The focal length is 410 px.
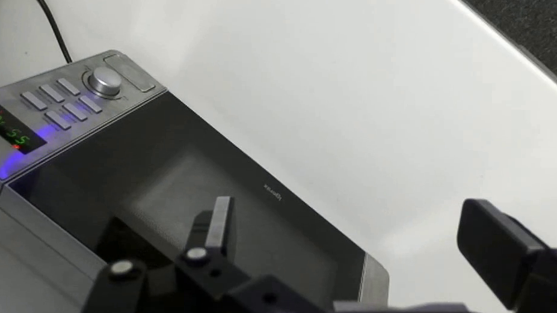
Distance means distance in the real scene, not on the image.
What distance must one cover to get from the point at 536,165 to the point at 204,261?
444mm

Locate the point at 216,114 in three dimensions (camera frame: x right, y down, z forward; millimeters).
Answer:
(-78, -53, 519)

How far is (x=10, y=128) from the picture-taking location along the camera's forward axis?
0.331 metres

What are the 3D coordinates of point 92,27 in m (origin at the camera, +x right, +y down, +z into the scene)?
(-0.233, -0.162, 0.512)

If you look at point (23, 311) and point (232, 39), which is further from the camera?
point (232, 39)

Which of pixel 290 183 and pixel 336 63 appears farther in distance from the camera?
pixel 290 183

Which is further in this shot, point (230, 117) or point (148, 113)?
point (230, 117)

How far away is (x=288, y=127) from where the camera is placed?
0.501 m

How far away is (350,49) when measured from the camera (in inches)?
17.38

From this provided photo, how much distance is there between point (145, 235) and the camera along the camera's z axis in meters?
0.347

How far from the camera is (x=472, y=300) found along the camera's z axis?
1.760 feet

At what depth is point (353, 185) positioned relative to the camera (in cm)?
51.1

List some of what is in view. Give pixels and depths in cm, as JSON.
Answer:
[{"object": "control panel", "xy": [49, 109], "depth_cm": 36.9}]

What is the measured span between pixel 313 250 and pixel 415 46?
0.245 metres

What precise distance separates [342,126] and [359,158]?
0.045m

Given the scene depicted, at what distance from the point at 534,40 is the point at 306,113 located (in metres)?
1.079

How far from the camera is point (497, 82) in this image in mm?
419

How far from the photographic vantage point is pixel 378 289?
0.498 m
